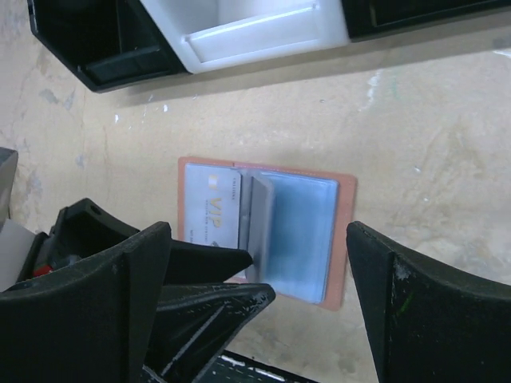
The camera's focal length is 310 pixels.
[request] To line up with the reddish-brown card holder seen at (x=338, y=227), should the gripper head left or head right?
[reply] Right.
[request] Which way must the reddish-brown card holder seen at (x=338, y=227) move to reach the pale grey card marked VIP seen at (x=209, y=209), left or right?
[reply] Left.
